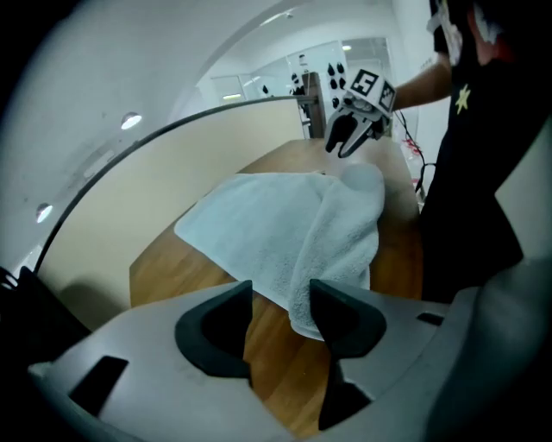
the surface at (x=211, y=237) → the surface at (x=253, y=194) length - 154 mm
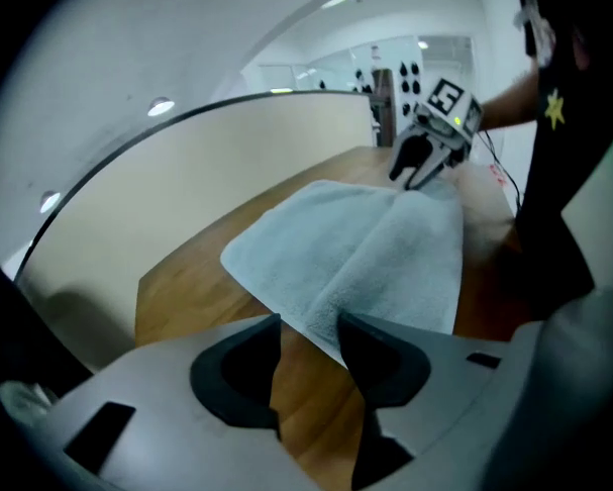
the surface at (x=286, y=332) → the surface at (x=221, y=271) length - 152 mm
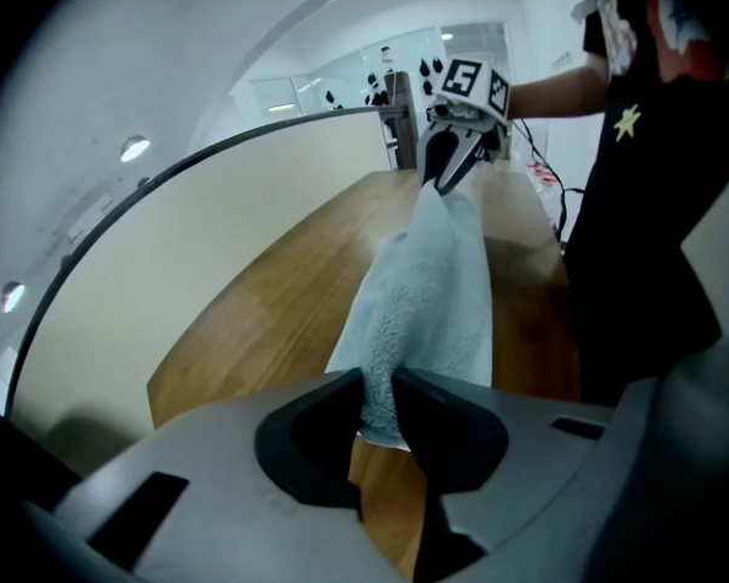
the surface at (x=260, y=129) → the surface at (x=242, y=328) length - 472 mm
